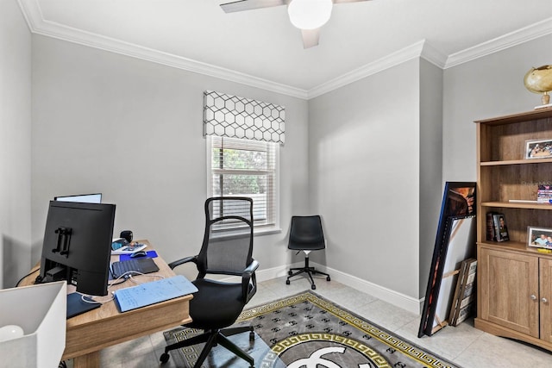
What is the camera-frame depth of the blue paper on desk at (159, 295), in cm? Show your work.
Opposite edges: (115, 303), (192, 283)
Actual span across the line of sight ≈ 38.2 cm
Span in the image = √((192 - 115)² + (303 - 283)²) = 80 px
Focal length ≈ 270 px
Distance = focal length × actual span / span in the image = 270 × 38.2 / 80 = 128.9 cm
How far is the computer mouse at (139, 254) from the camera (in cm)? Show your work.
Opposite edges: (130, 255), (146, 253)
Actual span across the line of sight ≈ 12.1 cm
Span in the image = √((146 - 130)² + (255 - 253)²) = 16 px
Distance = focal length × actual span / span in the image = 270 × 12.1 / 16 = 204.2 cm
